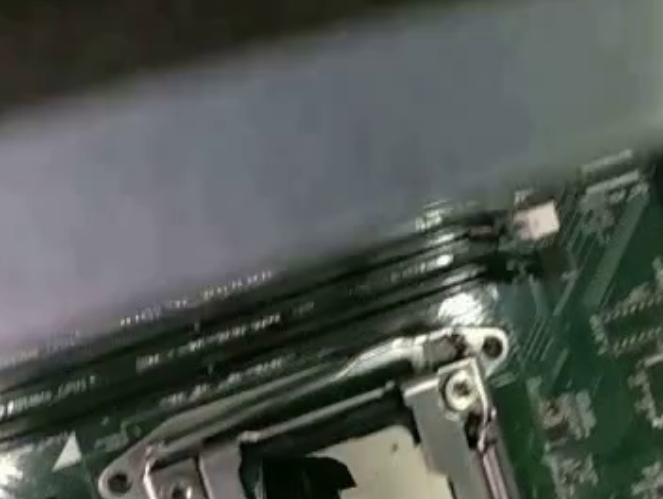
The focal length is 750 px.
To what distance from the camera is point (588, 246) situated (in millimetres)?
197

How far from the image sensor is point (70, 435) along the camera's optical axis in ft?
0.545

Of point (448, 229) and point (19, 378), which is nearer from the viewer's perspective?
point (19, 378)

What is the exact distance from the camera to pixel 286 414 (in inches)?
6.90

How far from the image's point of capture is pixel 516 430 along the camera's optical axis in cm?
19.4

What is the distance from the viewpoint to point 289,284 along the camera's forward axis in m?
0.175

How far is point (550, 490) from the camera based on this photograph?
19.7 centimetres

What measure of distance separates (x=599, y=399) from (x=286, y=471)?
9.2cm

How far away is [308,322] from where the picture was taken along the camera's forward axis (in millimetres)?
177

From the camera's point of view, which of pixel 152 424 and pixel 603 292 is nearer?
pixel 152 424

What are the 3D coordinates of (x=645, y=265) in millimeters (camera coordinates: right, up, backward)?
(80, -4, -201)

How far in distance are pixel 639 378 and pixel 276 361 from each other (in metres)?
0.095

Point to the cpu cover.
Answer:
(172,467)

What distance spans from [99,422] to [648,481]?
0.140 metres

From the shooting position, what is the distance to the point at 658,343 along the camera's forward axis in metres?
0.203

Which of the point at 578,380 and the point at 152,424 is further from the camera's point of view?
the point at 578,380

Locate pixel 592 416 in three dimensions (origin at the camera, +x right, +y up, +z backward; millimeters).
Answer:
(65, -42, -199)

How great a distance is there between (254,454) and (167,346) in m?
0.031
